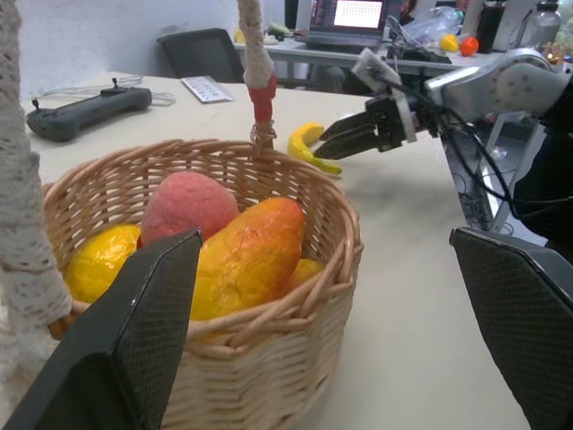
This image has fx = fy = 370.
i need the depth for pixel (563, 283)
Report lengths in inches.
I'd say 2.5 in.
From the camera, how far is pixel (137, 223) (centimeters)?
Maybe 28.9 cm.
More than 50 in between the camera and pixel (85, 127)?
no
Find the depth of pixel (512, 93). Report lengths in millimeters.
I'd say 372 mm.
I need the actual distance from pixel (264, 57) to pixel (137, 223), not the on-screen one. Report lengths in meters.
Best guess: 0.162 m.
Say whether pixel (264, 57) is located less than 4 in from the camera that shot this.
no
